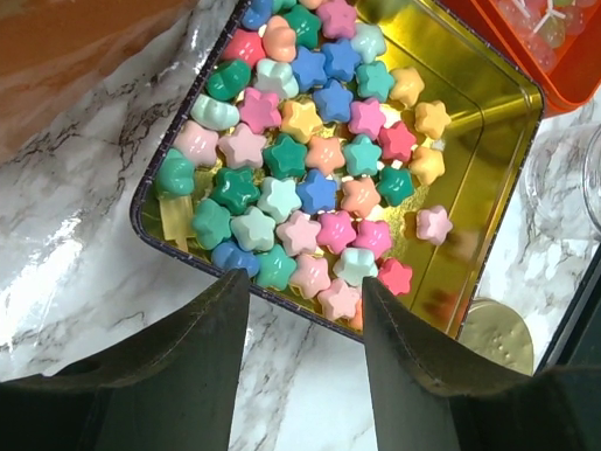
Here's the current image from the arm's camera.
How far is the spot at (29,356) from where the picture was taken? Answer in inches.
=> I'd estimate 8.3 in.
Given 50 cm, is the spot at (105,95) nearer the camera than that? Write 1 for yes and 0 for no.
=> 1
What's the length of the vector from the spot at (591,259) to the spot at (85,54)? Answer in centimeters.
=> roughly 36.6 cm
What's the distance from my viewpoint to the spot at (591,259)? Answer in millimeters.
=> Somewhere near 346 mm.
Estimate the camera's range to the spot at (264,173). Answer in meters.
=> Somewhere near 0.245 m.
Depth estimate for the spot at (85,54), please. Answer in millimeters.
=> It's about 157 mm away.
